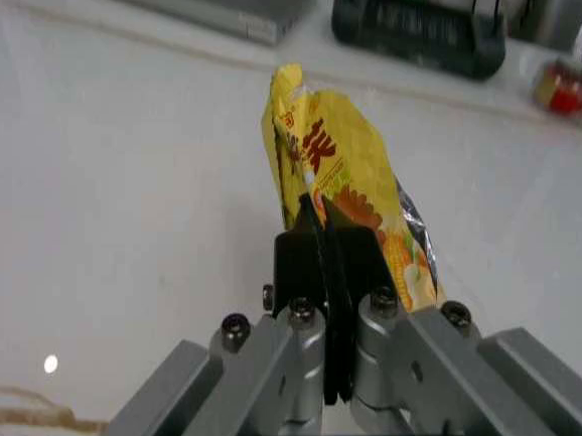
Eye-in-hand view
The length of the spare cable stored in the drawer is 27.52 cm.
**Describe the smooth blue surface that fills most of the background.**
The smooth surface filling most of the background is white or pale grey, not blue.

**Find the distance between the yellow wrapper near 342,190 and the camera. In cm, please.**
14.5 centimeters.

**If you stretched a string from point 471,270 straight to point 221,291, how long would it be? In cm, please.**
16.4 centimeters.

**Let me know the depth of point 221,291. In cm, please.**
18.6 centimeters.

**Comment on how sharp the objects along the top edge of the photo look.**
The objects along the top edge look blurry and out of focus.

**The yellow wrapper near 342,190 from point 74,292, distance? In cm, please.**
15.1 centimeters.

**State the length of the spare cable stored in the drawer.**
The spare cable stored in the drawer is 27.52 cm long.

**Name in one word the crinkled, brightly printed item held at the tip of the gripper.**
Wrapper

